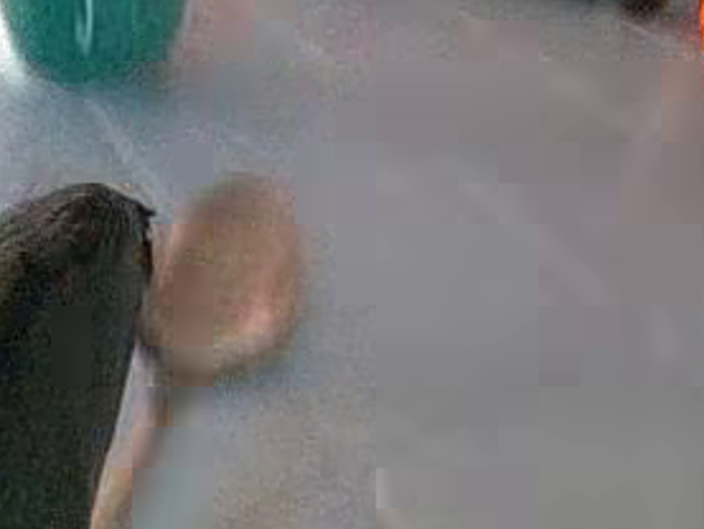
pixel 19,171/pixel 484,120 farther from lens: pixel 484,120
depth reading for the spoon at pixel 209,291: 0.27 m
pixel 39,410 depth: 0.08 m
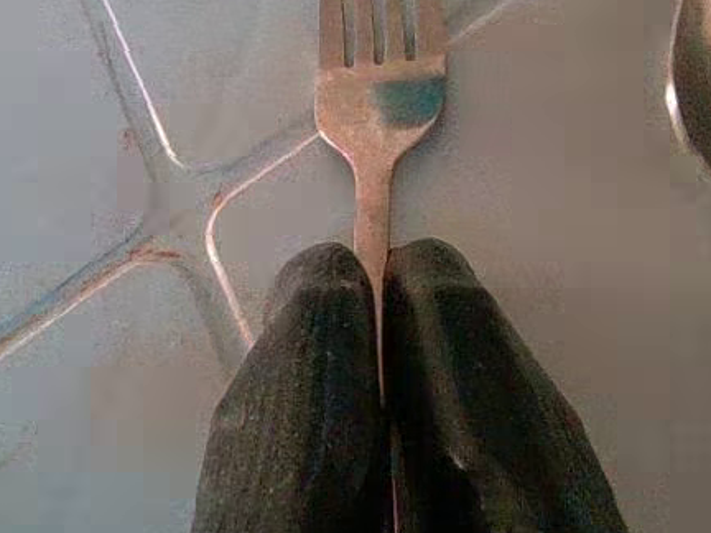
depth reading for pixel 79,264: 0.11 m
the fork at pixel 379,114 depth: 0.12 m
